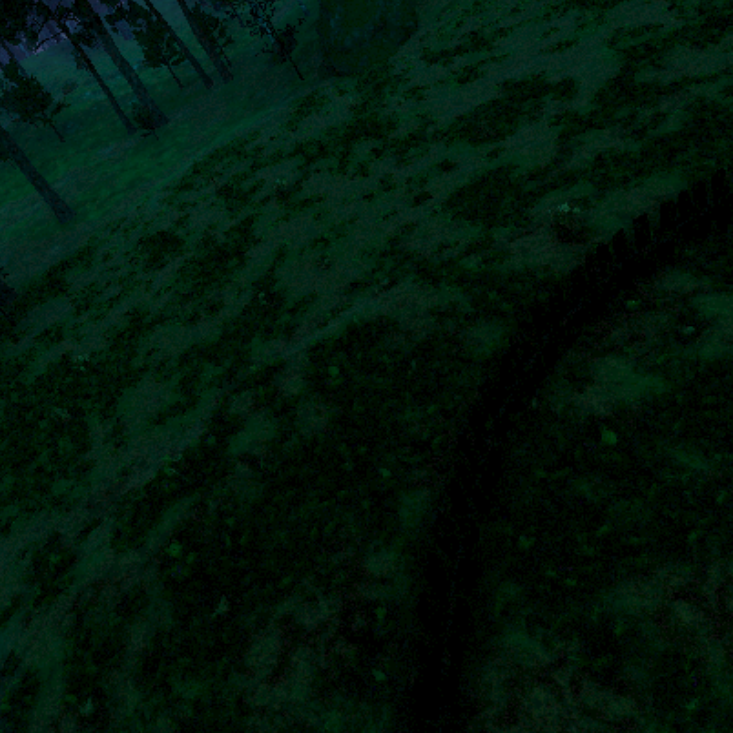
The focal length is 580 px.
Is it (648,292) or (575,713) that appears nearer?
(575,713)

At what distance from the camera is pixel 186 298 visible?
21960 mm

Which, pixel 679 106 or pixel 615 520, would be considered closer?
pixel 615 520

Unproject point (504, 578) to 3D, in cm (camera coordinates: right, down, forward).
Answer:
(174, 276, 844)

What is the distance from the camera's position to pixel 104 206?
3902cm

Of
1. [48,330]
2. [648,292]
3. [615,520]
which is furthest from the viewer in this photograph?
[48,330]

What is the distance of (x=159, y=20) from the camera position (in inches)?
1899

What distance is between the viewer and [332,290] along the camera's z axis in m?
17.6

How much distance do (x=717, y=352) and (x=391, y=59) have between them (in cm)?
2984

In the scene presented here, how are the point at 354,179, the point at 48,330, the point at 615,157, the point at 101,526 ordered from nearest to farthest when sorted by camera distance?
the point at 101,526 < the point at 615,157 < the point at 354,179 < the point at 48,330

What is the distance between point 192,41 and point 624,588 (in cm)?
7832

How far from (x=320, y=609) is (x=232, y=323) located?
11.8 m

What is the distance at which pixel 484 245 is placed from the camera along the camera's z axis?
49.3 feet

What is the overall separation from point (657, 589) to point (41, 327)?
2748 cm

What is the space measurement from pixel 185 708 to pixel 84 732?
1.97 meters

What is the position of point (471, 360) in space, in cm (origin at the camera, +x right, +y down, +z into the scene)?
(191, -19, 1154)

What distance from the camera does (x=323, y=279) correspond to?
18396 mm

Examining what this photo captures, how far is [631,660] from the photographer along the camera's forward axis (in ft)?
25.0

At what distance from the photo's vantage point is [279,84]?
4220cm

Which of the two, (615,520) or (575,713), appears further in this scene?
(615,520)

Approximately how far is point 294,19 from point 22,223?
33.1 meters

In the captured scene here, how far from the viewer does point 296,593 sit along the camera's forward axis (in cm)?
909

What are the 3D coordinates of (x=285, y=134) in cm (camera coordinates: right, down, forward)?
(-464, -1324, 3159)
